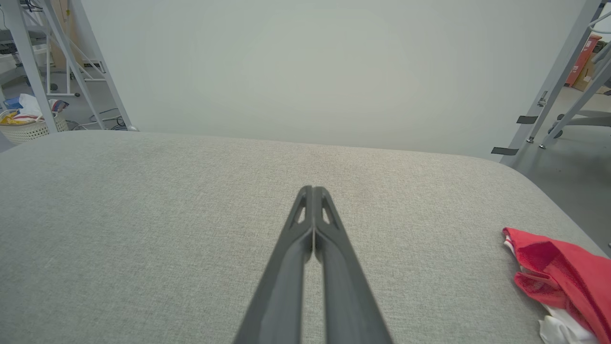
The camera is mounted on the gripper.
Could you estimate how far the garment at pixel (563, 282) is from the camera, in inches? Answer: ~7.7 inches
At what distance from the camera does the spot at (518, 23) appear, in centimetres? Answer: ~44.9 centimetres
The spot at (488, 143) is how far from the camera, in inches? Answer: ~24.1 inches
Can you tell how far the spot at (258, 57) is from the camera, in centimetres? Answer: ~58.8 centimetres
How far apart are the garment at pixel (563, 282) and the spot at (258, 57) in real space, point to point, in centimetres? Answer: ~64.9 centimetres
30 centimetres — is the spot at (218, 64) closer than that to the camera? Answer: No
